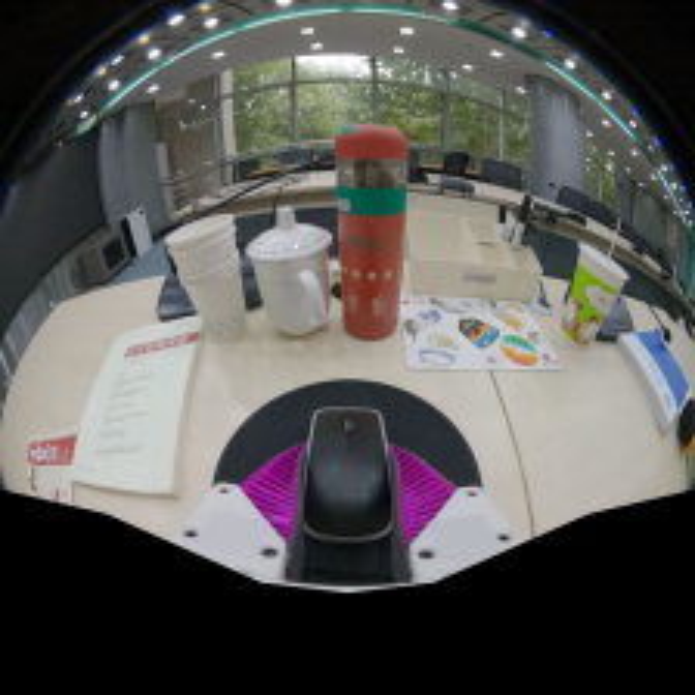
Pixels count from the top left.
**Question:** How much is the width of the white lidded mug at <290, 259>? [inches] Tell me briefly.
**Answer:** It's about 2.9 inches across.

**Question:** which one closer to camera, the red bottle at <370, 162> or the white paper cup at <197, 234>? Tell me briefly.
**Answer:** The red bottle, I think.

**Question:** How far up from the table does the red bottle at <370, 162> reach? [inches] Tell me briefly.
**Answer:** It stands 8.5 inches high.

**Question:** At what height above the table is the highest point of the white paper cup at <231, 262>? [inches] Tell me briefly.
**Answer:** Its top is 3.9 inches up.

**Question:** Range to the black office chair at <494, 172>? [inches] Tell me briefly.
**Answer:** That's 84.2 inches.

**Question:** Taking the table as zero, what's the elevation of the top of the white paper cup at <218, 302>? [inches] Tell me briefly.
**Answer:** Its top is 3.2 inches up.

